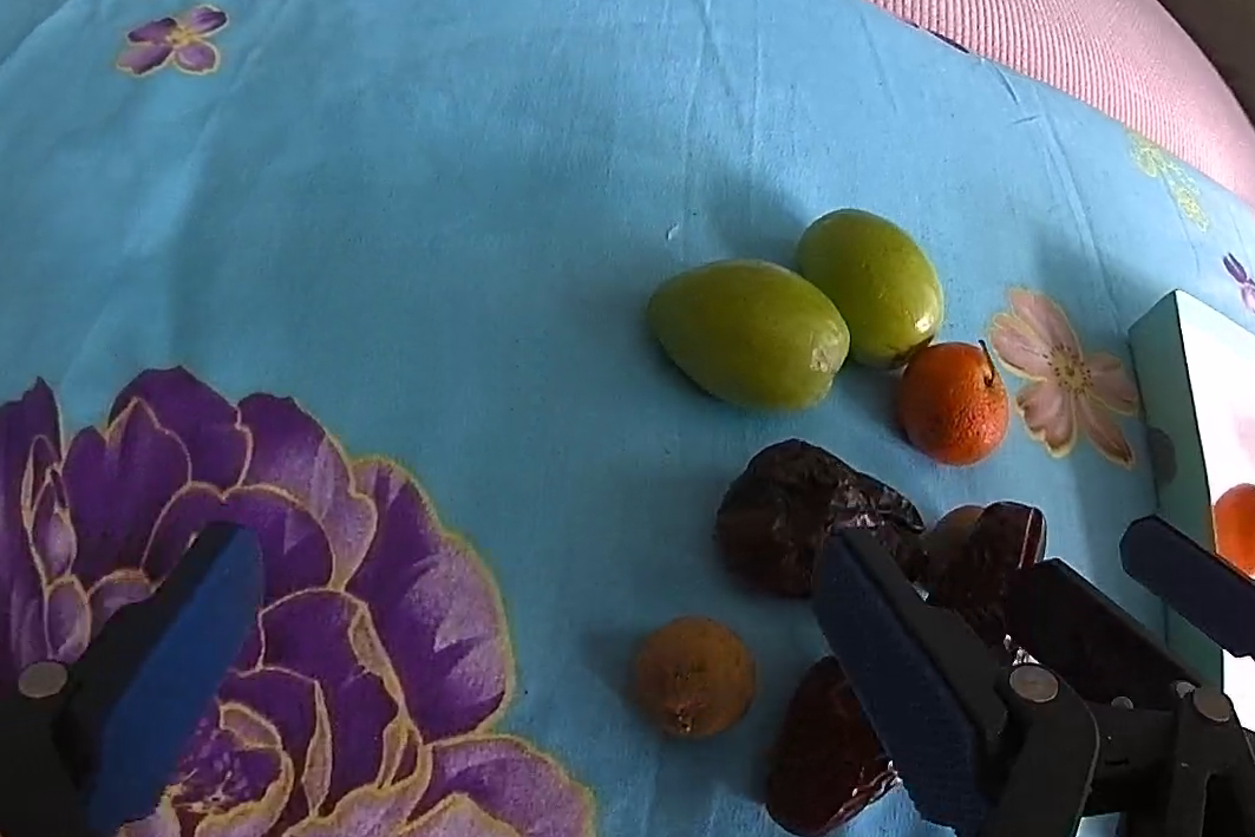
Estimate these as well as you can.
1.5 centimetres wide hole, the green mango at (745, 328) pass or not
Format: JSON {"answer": false}
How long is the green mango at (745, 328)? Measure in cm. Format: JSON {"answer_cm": 5.0}
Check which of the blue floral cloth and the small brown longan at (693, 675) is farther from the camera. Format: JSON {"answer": "blue floral cloth"}
